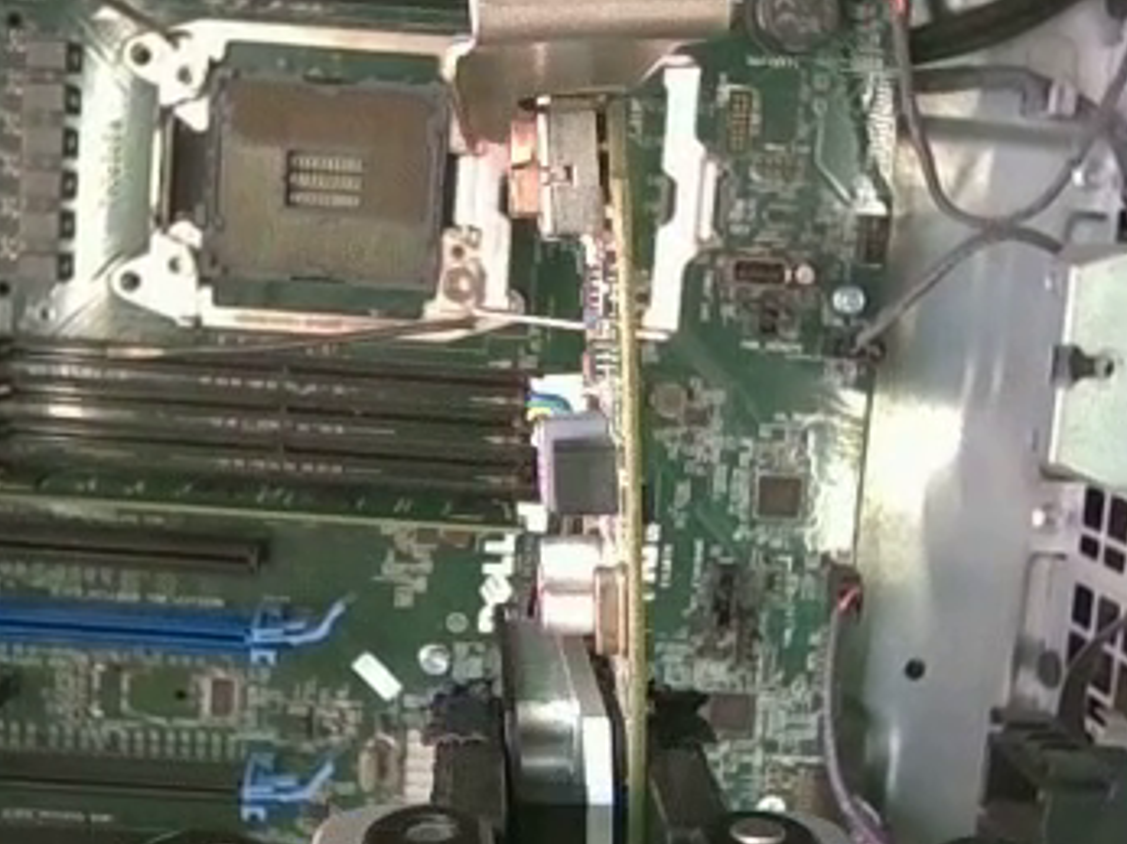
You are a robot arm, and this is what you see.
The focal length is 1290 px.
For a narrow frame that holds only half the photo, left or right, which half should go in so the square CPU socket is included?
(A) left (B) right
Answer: A
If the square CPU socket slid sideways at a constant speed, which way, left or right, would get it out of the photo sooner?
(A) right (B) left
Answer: B
